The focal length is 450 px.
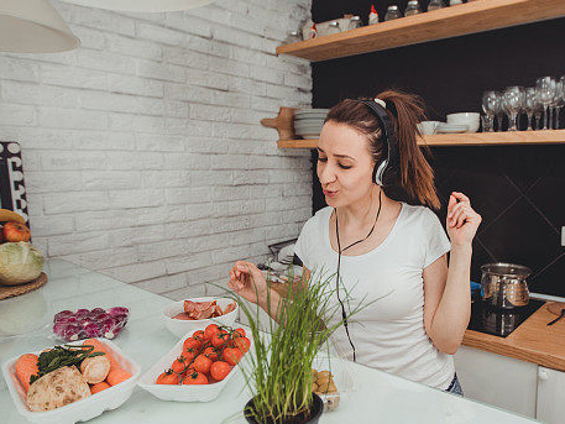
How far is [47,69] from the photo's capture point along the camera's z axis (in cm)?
204

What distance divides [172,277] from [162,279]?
56 mm

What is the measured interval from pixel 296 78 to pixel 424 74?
2.90 feet

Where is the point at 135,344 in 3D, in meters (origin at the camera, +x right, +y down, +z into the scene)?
(-0.32, 0.30, 1.10)

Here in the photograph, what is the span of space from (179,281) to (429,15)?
1.85 meters

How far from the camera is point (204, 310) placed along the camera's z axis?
1.19 metres

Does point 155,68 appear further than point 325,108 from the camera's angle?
No

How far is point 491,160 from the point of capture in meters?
2.18

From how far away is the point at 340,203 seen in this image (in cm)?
140

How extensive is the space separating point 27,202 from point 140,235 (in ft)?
1.64

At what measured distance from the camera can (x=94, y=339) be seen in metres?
1.03

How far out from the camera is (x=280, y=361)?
60 cm

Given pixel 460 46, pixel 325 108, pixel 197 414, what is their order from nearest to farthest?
pixel 197 414
pixel 460 46
pixel 325 108

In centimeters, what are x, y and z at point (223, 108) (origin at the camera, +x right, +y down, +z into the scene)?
(-31, -59, 262)

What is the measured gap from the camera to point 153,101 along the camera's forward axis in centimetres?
236

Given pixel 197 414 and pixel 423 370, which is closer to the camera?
pixel 197 414

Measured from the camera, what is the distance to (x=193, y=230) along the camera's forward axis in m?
2.56

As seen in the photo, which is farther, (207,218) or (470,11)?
(207,218)

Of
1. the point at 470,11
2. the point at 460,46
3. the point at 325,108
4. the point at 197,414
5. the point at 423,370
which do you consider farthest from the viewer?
the point at 325,108

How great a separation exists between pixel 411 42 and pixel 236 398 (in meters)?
2.18

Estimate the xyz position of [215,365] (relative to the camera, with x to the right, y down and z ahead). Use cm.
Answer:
(-11, 28, 85)

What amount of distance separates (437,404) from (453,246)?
57 centimetres

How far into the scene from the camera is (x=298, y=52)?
106 inches
